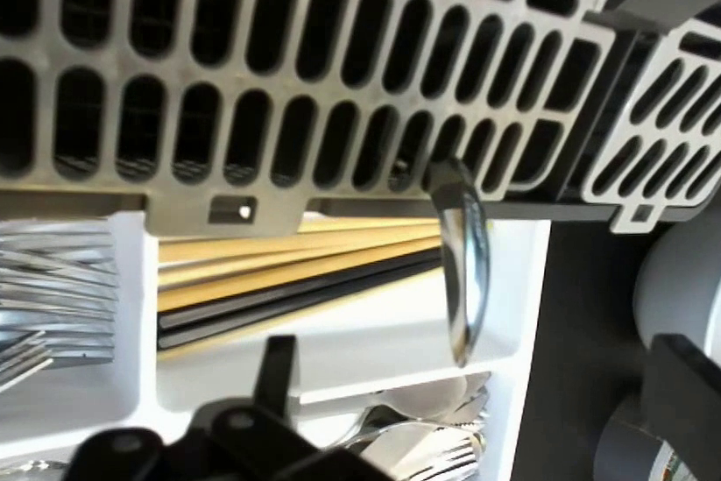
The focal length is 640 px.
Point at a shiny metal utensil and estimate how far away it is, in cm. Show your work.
Position in the image: (463, 230)
Opposite edges: (443, 264), (490, 257)
Size in pixels = sqrt((490 - 443)**2 + (264 - 257)**2) = 48 px
Physical size ~ 1.1 cm
Distance = focal length * physical size / size in pixels = 640 * 1.1 / 48 = 14.7 cm
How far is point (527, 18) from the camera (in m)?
0.171
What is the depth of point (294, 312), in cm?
32.8
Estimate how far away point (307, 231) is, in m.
0.317
